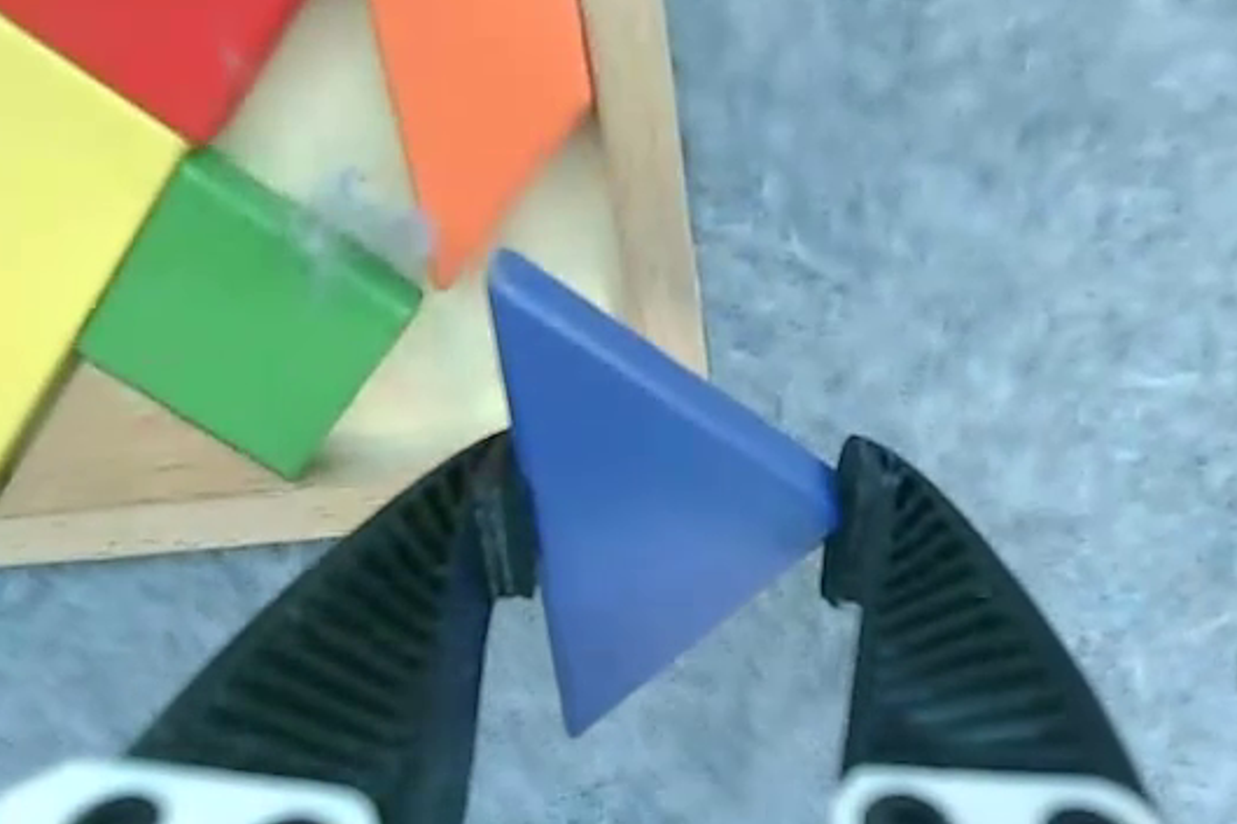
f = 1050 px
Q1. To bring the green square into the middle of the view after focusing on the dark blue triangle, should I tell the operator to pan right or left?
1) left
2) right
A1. 1

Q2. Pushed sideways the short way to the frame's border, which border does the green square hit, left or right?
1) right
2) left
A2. 2

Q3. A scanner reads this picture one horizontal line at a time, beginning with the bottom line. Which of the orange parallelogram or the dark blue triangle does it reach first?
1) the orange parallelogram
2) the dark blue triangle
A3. 2

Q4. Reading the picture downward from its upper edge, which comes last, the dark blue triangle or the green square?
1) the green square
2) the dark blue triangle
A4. 2

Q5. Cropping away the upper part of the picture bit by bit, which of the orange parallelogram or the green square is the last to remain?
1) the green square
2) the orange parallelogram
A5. 1

